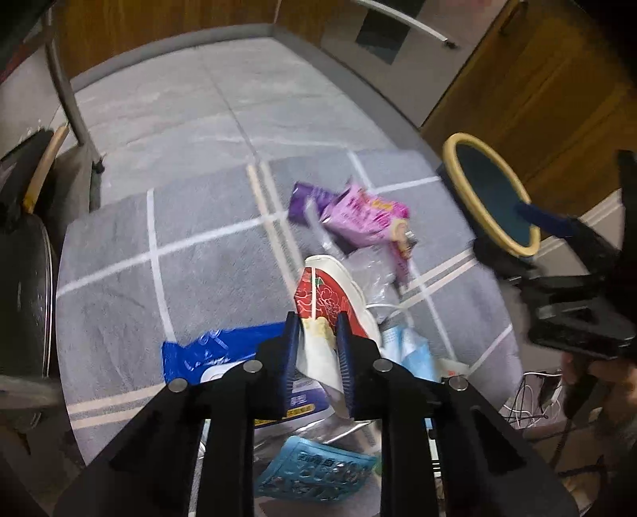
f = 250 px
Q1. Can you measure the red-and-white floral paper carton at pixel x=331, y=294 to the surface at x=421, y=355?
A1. Around 8.9 centimeters, point to point.

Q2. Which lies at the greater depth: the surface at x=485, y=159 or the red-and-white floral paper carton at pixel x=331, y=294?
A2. It's the surface at x=485, y=159.

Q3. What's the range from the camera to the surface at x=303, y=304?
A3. I'd estimate 11.9 centimeters.

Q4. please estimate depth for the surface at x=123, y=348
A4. Looks like 15.2 centimeters.

